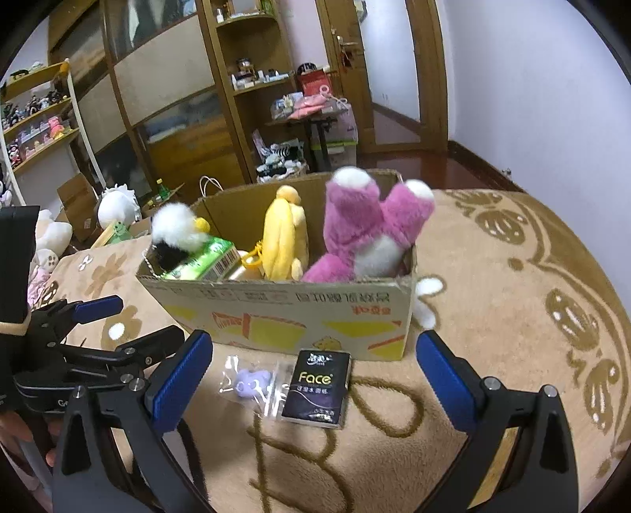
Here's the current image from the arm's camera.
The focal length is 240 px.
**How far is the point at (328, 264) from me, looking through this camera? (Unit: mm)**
148

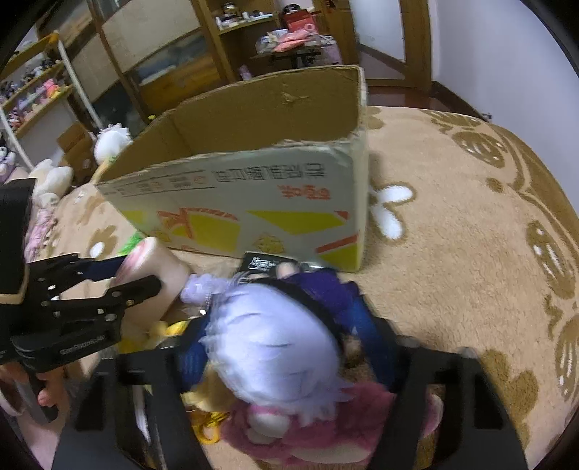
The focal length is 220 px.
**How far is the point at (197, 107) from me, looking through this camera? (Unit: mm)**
217

